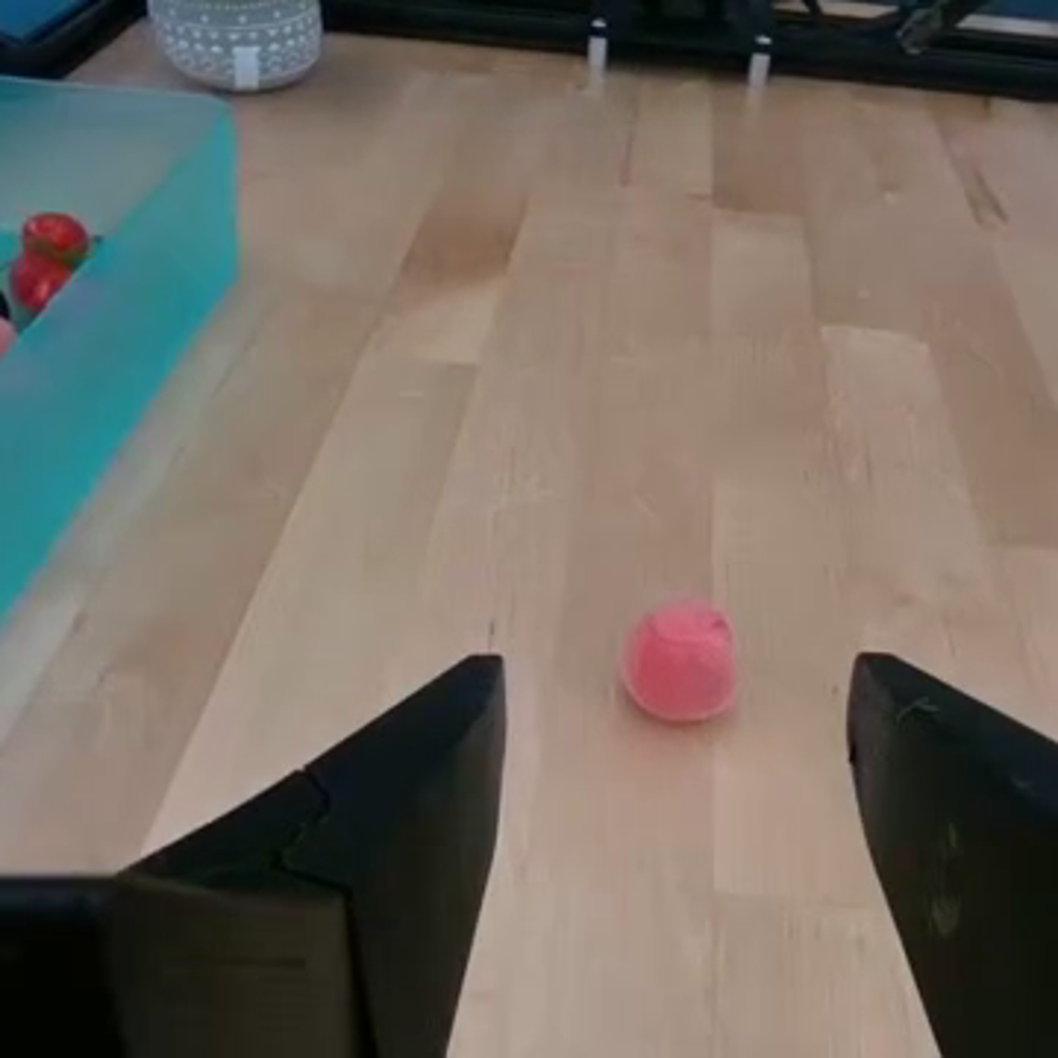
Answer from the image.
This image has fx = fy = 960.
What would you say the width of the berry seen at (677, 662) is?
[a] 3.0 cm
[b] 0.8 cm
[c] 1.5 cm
[a]
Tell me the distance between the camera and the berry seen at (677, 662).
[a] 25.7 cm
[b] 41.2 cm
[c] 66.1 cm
[a]
